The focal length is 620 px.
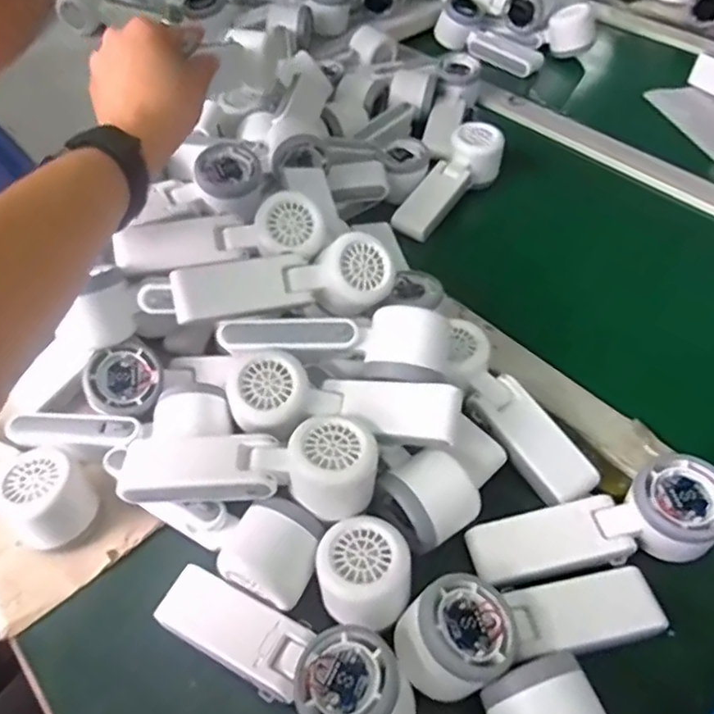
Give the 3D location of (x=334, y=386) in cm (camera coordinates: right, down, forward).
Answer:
(-1.7, 2.1, 44.7)

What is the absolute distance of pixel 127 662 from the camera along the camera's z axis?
394 mm

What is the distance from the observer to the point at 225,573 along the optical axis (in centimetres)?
39.0

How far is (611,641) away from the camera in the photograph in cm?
38.4

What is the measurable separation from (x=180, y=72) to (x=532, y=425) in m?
0.364

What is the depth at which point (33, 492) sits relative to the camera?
1.312 ft

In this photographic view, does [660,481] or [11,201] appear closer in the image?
[11,201]

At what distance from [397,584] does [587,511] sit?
148 mm

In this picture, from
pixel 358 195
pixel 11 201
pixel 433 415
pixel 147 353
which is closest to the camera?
pixel 11 201

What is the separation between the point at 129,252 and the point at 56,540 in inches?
8.64

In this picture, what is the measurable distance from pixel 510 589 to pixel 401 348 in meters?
0.174

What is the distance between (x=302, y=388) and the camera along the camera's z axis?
432 millimetres

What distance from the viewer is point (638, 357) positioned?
65.6 cm

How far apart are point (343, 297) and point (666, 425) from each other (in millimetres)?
388

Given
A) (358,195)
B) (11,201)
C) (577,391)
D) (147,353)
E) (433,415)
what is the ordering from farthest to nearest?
1. (358,195)
2. (577,391)
3. (147,353)
4. (433,415)
5. (11,201)

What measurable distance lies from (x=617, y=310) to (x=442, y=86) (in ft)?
1.181

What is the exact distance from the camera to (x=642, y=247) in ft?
2.145

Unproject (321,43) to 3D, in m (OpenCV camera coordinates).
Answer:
(-0.054, -0.466, 0.910)

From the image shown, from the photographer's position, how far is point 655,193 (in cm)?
64.3

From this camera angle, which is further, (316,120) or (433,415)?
(316,120)

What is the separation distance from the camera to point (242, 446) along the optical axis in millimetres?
406

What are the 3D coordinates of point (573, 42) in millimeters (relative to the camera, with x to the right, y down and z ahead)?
(317, -464, 931)

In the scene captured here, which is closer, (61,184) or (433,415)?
(61,184)
